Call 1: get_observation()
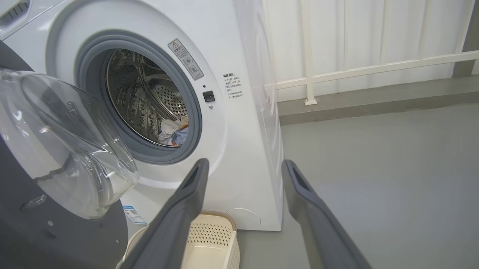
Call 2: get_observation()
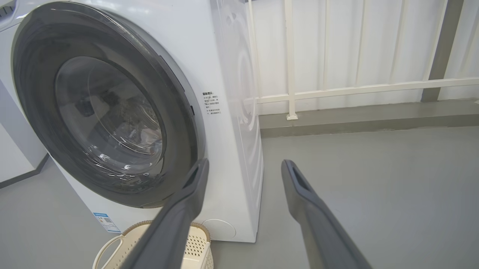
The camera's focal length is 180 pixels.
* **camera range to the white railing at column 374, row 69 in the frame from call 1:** 0.977 m
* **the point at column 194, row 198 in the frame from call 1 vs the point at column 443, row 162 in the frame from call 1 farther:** the point at column 443, row 162 in the frame from call 1
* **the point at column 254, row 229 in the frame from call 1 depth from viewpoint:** 0.535 m
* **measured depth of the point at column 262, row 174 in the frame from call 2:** 0.787 m
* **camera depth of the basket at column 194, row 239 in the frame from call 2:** 0.506 m
